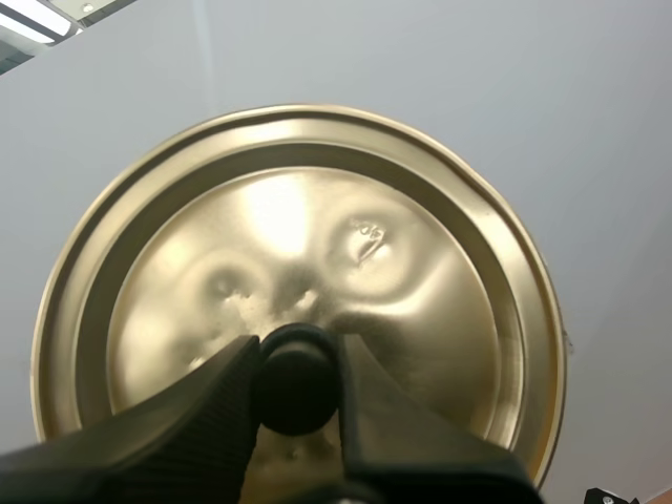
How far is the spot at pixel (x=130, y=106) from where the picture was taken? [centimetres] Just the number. 39.9
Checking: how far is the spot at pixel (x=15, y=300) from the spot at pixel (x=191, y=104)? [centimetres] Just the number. 27.8
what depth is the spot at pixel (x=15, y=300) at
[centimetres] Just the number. 42.5
